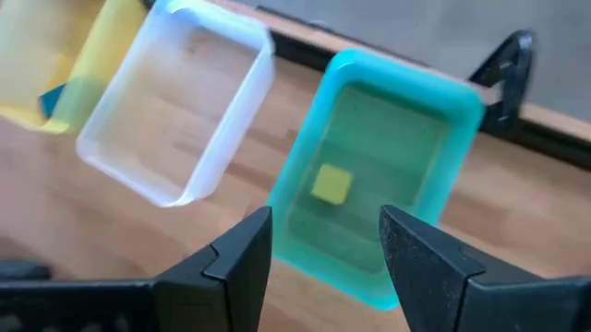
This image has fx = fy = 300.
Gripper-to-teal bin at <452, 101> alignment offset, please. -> right 4.8 in, up 0.7 in
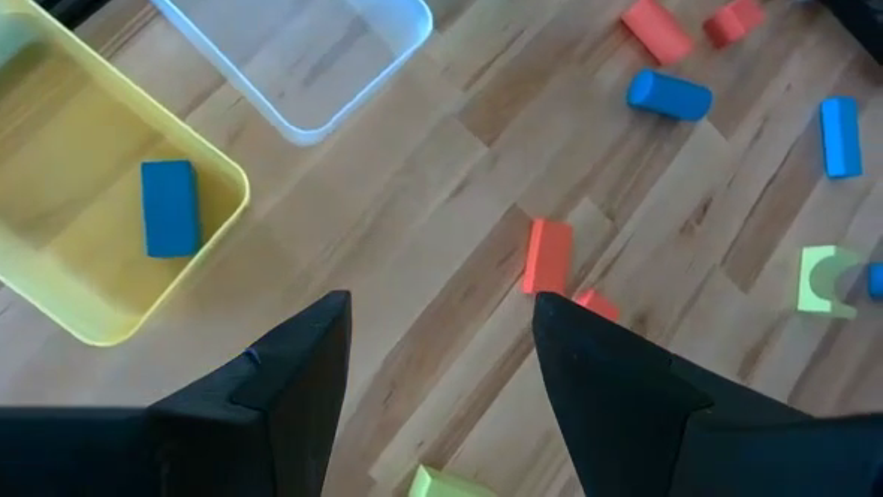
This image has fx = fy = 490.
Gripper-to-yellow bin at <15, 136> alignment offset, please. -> left 10.6 in, up 0.3 in
